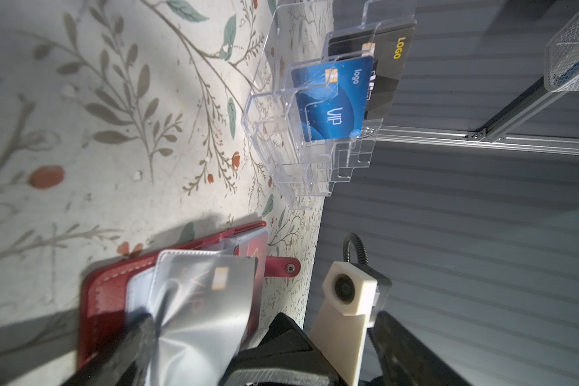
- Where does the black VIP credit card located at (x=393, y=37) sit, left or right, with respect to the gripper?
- Right
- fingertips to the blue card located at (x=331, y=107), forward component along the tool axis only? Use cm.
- Around 13.5 centimeters
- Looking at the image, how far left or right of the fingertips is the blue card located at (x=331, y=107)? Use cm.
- Right by 5.8 centimeters
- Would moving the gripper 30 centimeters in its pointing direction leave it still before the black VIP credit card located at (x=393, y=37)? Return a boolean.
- False
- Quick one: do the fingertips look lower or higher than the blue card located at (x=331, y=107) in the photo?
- Lower
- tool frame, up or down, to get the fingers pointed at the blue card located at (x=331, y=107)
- Up
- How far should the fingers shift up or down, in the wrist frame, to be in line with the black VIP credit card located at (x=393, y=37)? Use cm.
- Up by 11.0 centimeters
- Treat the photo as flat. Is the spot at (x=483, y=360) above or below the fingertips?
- Below
